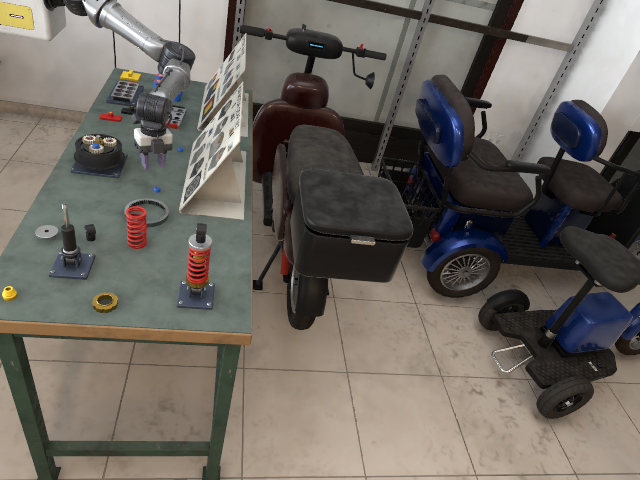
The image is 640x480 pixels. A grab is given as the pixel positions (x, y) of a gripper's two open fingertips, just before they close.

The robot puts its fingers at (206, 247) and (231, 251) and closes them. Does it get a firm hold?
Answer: No

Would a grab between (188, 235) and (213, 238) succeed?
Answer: Yes

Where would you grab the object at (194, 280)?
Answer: [[186, 233], [214, 240]]

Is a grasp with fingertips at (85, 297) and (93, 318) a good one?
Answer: No

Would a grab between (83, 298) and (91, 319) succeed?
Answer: No

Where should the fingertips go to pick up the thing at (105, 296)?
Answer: [[86, 305], [123, 300]]

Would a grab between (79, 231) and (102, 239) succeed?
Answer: Yes

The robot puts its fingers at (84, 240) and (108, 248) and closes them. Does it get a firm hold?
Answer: No

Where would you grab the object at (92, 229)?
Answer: [[76, 233], [103, 238]]

